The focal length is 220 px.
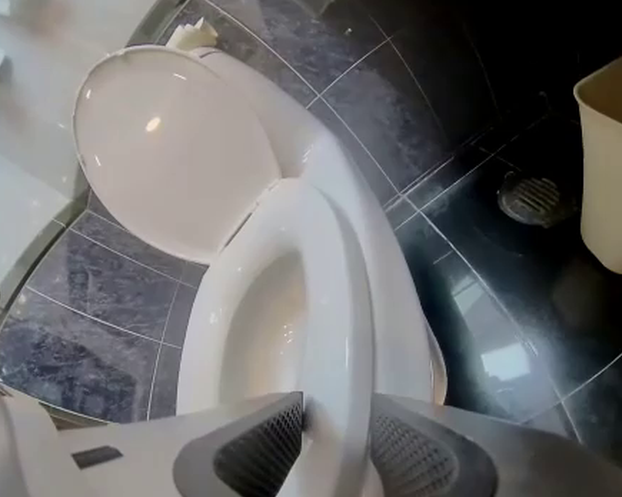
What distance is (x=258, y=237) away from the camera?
1.040 feet

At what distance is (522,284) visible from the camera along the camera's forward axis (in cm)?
32.1

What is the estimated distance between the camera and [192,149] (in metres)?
0.340

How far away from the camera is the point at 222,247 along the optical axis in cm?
40.2

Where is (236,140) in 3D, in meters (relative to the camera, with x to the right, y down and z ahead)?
(-0.118, -0.171, 0.329)

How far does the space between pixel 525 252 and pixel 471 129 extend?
46.0cm

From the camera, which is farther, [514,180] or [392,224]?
[392,224]

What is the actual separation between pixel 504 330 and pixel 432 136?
584 mm

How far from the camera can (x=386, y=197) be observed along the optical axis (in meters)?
0.714

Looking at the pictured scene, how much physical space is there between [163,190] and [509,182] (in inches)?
31.70

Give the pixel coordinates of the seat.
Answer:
(332, 316)

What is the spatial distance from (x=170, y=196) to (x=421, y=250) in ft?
1.982

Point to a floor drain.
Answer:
(538,197)

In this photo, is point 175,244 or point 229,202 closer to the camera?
point 229,202

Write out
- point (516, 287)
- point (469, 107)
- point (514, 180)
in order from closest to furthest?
point (516, 287)
point (514, 180)
point (469, 107)

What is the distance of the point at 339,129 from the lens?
1.867 feet

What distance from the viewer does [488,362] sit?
30.3 centimetres

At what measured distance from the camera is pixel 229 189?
37.0cm

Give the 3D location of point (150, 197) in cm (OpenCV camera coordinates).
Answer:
(-31.0, -10.7, 38.2)
